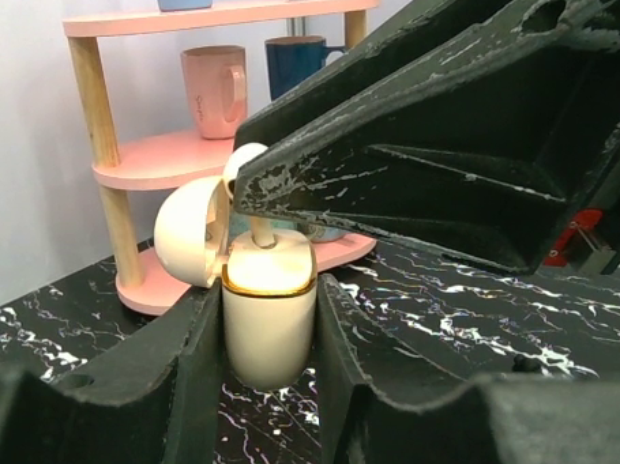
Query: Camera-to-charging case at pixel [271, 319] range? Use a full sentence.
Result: The distance from the camera to the charging case at pixel [271, 319] comes out to 4.6 inches.
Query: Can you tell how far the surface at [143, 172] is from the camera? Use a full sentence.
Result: Looking through the camera, the surface at [143, 172] is about 23.3 inches away.
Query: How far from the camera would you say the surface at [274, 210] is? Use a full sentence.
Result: The camera sees the surface at [274, 210] at a depth of 5.4 inches.
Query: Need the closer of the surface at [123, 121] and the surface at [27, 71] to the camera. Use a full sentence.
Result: Of the two, the surface at [123, 121] and the surface at [27, 71], the one nearest the camera is the surface at [27, 71].
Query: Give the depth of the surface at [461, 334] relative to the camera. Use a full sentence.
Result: The camera sees the surface at [461, 334] at a depth of 24.8 inches.
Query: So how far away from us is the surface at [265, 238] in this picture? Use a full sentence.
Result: From the viewpoint of this photo, the surface at [265, 238] is 5.1 inches away.
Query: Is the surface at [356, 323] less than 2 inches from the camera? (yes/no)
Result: no
